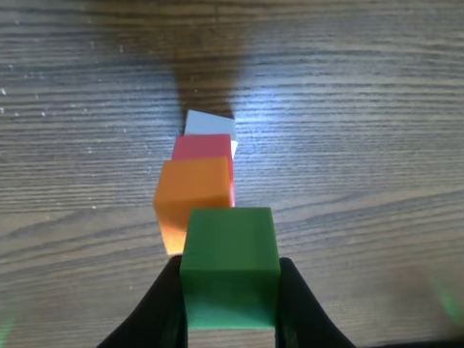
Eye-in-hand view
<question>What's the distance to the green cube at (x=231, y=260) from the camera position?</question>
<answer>8.2 cm or so.</answer>
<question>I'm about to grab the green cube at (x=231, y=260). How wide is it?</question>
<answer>Maybe 2.5 cm.</answer>
